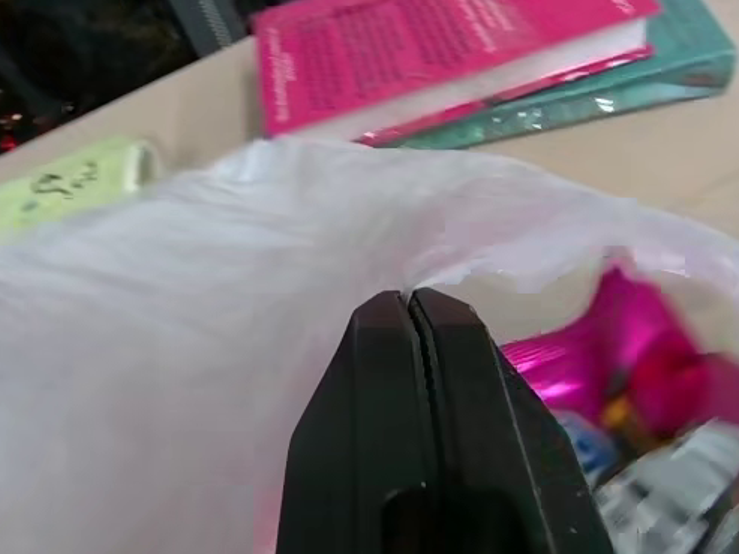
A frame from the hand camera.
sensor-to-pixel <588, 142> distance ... 0.358 m
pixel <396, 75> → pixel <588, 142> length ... 0.122 m
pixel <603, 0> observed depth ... 0.341 m
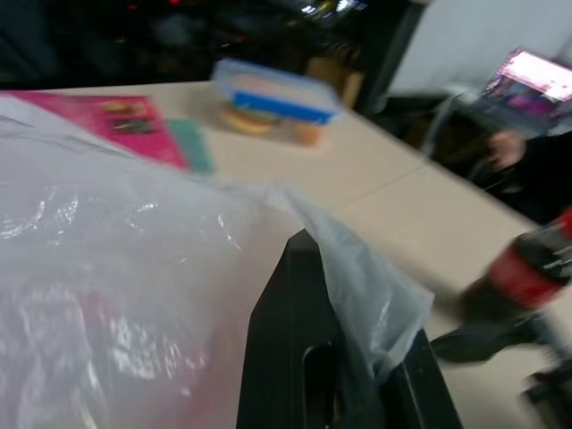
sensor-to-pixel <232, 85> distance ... 0.504 m
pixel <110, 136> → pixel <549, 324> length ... 0.400 m
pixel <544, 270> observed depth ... 0.292 m
